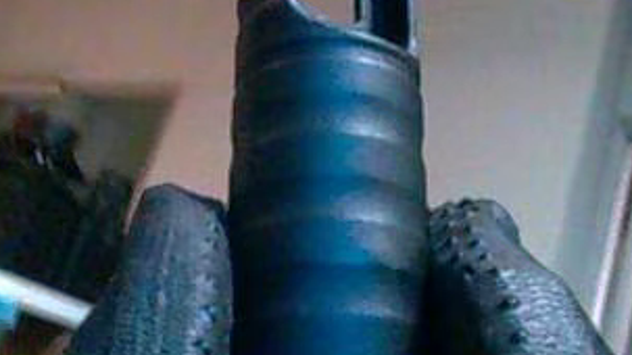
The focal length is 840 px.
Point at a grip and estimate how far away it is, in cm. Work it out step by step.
Pixel: (326, 168)
Opposite edges: (236, 95), (418, 95)
Apparent size = 418 − 236 = 182 px
True size ≈ 2.1 cm
Distance = focal length × true size ÷ apparent size = 840 × 2.1 ÷ 182 = 9.7 cm
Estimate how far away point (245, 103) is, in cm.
9.7
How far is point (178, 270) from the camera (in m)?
0.077
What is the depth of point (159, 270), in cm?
7.6
